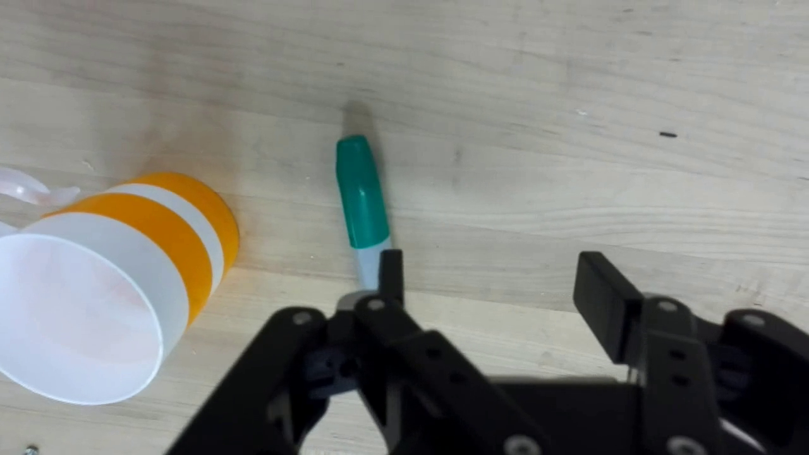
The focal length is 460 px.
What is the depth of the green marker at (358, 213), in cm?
21.9
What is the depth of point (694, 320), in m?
0.119
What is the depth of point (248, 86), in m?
0.214
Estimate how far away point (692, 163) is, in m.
0.221
